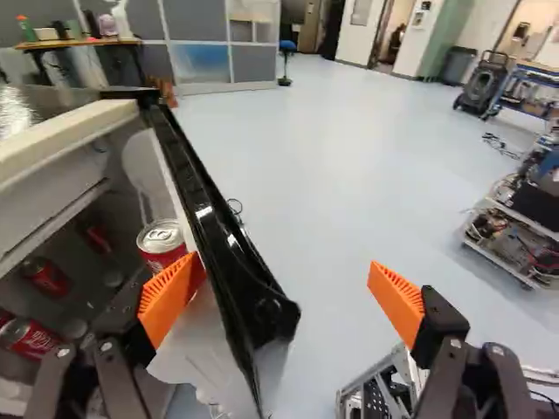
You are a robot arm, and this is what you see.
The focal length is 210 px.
From the camera's viewpoint, the closer of the point at (82, 408) and the loaded cart at (516, 231) is the point at (82, 408).
From the camera's viewpoint, the closer of the point at (220, 63) and the point at (122, 108) is the point at (122, 108).
From the camera's viewpoint, the closer of the point at (493, 284) and the point at (100, 290) is the point at (100, 290).
From the camera's viewpoint, the closer of the point at (354, 295) and the point at (219, 89) is the point at (354, 295).
